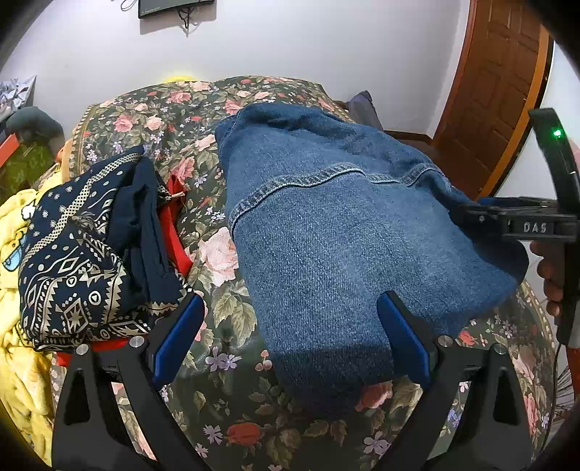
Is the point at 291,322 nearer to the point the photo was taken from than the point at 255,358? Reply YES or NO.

YES.

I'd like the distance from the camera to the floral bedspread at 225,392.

12 centimeters.

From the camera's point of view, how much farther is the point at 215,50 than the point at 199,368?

71 centimeters.

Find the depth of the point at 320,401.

10 centimeters.

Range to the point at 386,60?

109 centimeters.

